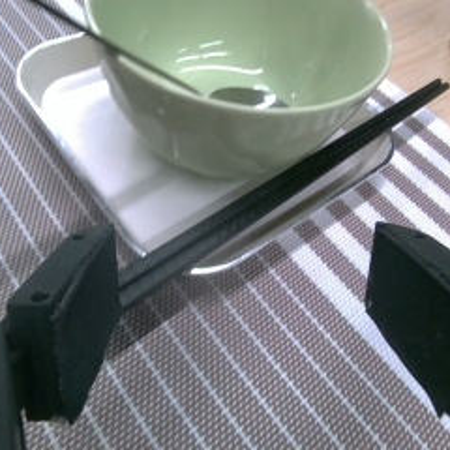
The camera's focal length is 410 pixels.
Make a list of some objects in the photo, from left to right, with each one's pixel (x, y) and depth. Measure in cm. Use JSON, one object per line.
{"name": "black chopstick", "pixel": [139, 280], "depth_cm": 13.9}
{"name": "white rectangular tray", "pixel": [149, 199], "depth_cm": 18.6}
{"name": "green ceramic bowl", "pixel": [323, 59], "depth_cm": 20.0}

